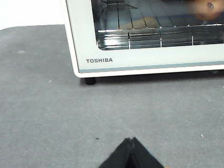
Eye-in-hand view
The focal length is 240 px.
| L/R offset to the oven at 168,62 (cm; use signs: + is right) | 6.1 |
| measured fingertip distance to the potato at 208,3 (cm) | 29.4 |
| the oven at 168,62 distance along gripper axis (cm) | 27.8 |
